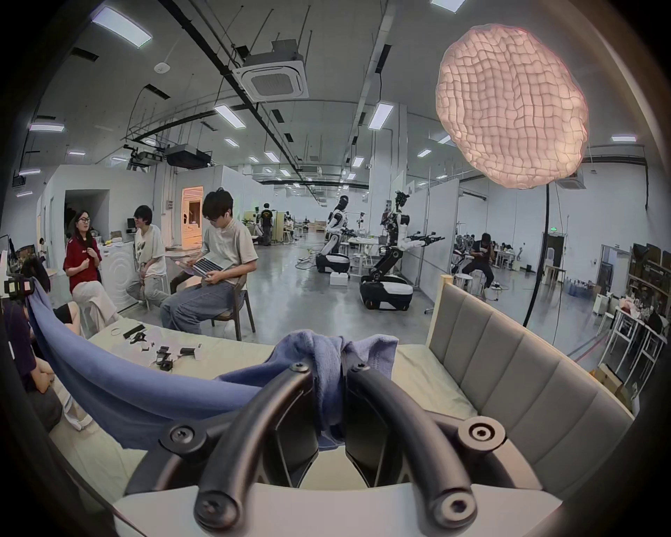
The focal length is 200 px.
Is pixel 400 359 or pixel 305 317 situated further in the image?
pixel 305 317

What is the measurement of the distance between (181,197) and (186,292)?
6981 millimetres

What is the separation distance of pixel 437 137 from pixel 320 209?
4972mm

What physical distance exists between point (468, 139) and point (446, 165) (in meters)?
7.22

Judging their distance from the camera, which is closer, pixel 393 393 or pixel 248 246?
pixel 393 393

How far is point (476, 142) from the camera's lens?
0.71m

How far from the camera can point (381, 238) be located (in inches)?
137.44

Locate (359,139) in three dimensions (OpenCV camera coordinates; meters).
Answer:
(0.808, -4.373, 5.754)

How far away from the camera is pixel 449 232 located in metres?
2.28

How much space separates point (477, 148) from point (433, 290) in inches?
90.35

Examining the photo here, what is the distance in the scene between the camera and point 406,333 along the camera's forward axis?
195.8 centimetres

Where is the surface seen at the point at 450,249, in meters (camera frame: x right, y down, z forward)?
(1.458, -0.247, 2.258)

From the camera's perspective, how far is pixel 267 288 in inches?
120.69

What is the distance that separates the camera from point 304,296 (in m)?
2.86

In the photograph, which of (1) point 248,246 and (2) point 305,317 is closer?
(1) point 248,246

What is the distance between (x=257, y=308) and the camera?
93.05 inches

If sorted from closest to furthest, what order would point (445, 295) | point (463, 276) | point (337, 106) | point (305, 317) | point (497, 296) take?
point (445, 295) → point (305, 317) → point (463, 276) → point (497, 296) → point (337, 106)

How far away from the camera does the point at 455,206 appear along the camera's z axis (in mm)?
2101

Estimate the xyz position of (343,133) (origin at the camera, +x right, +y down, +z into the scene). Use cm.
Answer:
(27.5, -471.9, 587.6)

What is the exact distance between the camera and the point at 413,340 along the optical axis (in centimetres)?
181.8

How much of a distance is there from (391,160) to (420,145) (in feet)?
5.43

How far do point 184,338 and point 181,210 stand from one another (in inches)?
284.46

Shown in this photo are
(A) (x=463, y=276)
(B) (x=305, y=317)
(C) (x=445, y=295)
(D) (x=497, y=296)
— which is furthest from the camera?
(D) (x=497, y=296)
